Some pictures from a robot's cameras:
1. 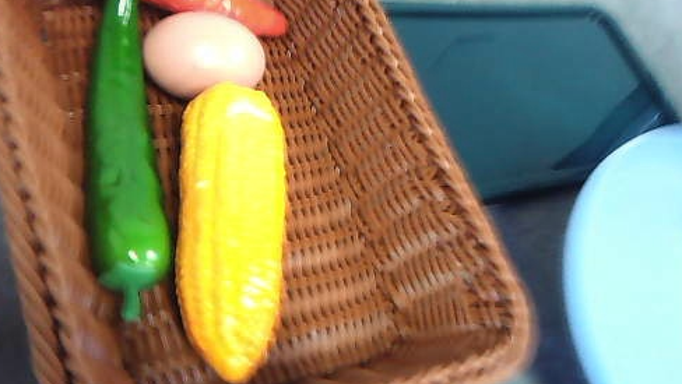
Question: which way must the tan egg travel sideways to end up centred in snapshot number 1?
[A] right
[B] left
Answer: A

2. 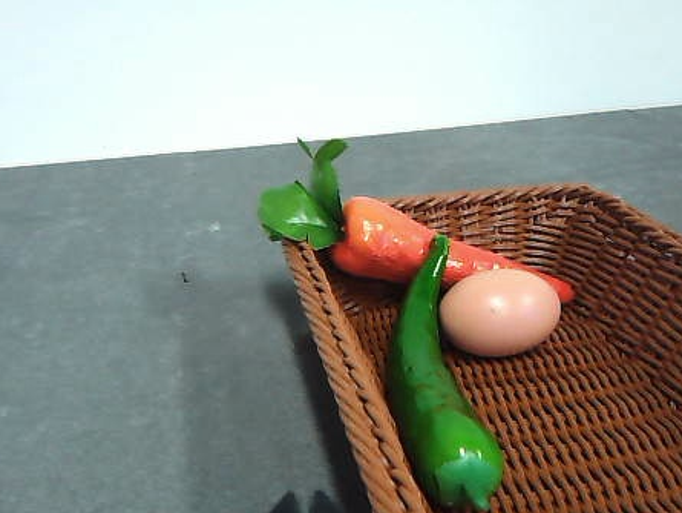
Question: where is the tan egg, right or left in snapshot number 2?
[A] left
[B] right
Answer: B

